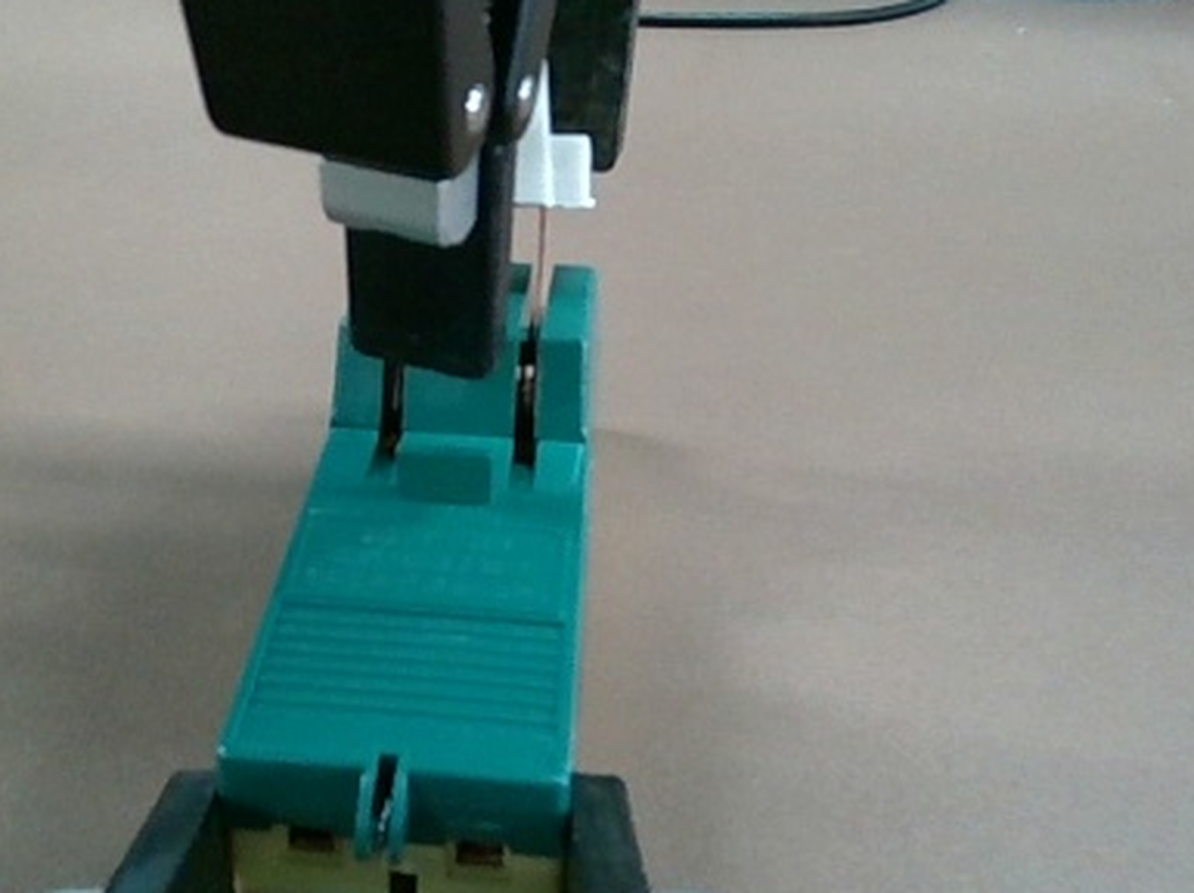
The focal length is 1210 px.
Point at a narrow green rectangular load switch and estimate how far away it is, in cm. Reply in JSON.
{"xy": [398, 742], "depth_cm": 14.6}
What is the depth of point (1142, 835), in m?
0.170
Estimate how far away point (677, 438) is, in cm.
25.3
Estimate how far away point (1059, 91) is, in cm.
44.9
